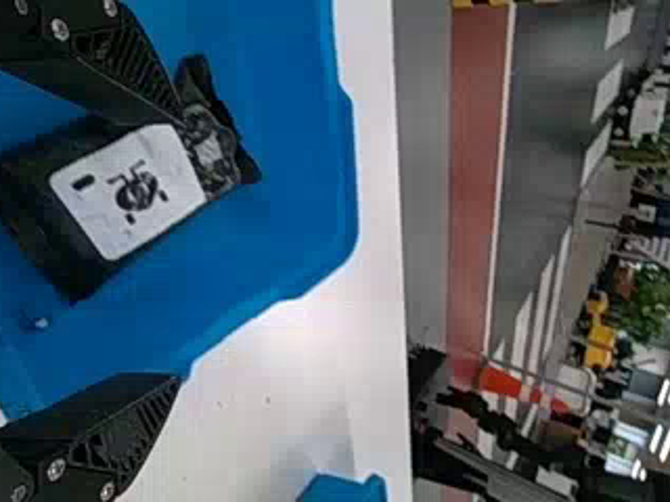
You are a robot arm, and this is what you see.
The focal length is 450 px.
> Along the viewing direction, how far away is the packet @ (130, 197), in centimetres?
23.6 centimetres
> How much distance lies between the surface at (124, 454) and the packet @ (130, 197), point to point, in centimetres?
13.5 centimetres
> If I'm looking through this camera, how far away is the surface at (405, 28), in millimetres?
1840 millimetres
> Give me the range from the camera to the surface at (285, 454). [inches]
18.7 inches
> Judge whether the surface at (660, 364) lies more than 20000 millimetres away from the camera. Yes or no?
no
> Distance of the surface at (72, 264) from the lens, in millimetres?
239 millimetres
